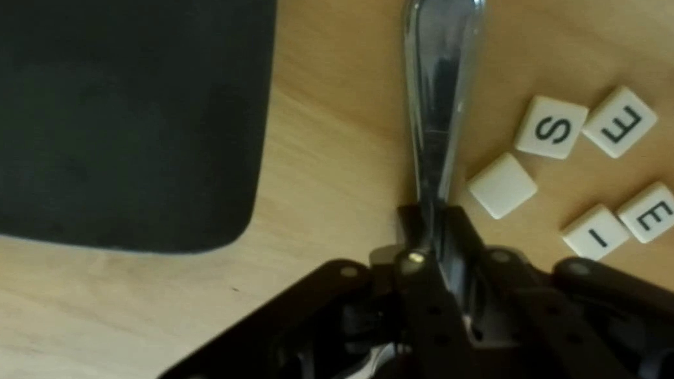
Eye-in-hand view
Query: Which one is more distant from the lens: the silver spoon near 438,91 or the spot at pixel 120,6?
a: the spot at pixel 120,6
b: the silver spoon near 438,91
Result: b
Query: Measure the straight-line distance from the spot at pixel 328,230 to the silver spoon near 438,91.
a: 1.1 centimeters
b: 3.5 centimeters
c: 6.4 centimeters
d: 2.0 centimeters
Result: c
Query: Compare the depth of the spot at pixel 360,314 and the spot at pixel 494,197. Which is farther?
a: the spot at pixel 360,314
b: the spot at pixel 494,197
Result: b
Query: What's the range from the camera to the spot at pixel 282,342?
a: 5.1 centimeters
b: 17.7 centimeters
c: 9.5 centimeters
Result: c
Query: i need the depth for the spot at pixel 557,158
a: 4.6 centimeters
b: 2.5 centimeters
c: 8.6 centimeters
d: 15.8 centimeters
Result: d
Query: Where along the depth axis is the spot at pixel 8,339, counting from the camera?
a: 33.0 centimeters
b: 92.9 centimeters
c: 19.7 centimeters
d: 55.4 centimeters
Result: c
Query: distance from the spot at pixel 120,6 to the spot at pixel 360,314?
a: 9.5 centimeters
b: 4.4 centimeters
Result: a
Query: Does the spot at pixel 328,230 fall at a range of less than 8 centimeters from the camera?
a: No
b: Yes
Result: a
